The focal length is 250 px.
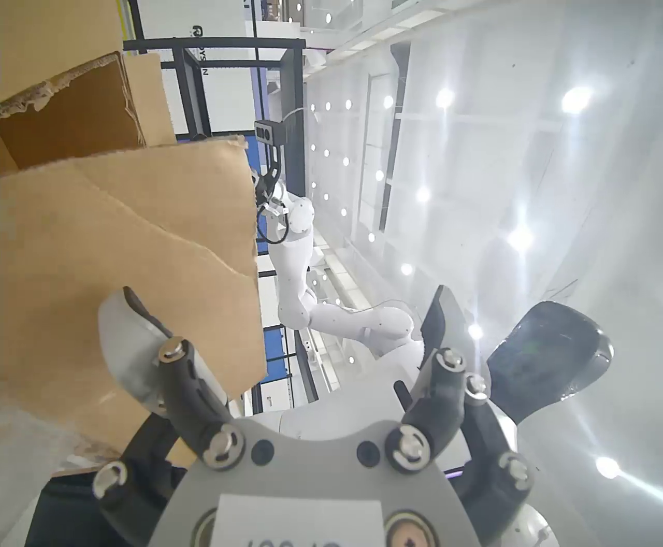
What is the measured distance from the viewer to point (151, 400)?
0.083m

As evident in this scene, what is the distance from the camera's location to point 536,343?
19.13 inches

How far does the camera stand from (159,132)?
335 mm

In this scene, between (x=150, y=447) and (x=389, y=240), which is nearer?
(x=150, y=447)

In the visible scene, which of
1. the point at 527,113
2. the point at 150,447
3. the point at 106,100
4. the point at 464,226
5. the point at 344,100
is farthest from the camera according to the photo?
the point at 344,100

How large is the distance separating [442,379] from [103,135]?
383 millimetres

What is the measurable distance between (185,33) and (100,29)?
2.909 metres

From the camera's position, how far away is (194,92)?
806 mm

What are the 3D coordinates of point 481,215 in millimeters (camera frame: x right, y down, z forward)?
(2737, -1040, 4014)

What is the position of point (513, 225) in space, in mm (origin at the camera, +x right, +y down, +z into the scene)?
(3070, -828, 3750)

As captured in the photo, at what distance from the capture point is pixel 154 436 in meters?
0.080

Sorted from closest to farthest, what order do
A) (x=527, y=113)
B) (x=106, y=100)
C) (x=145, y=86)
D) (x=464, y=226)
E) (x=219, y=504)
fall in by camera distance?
(x=219, y=504)
(x=106, y=100)
(x=145, y=86)
(x=527, y=113)
(x=464, y=226)

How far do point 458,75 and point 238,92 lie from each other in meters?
3.564

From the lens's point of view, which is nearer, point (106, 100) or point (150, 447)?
point (150, 447)

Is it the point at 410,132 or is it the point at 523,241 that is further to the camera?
the point at 410,132

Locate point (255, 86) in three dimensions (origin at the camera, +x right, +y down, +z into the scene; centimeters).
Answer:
(-61.6, -193.0, 241.6)

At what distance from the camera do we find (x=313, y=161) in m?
6.241

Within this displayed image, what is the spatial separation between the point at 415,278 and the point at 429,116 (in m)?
2.980

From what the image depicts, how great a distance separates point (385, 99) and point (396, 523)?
5870 mm

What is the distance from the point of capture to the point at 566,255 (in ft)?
11.228

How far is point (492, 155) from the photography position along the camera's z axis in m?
3.699

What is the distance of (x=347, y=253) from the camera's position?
20.227ft

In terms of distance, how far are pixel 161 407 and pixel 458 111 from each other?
5262mm
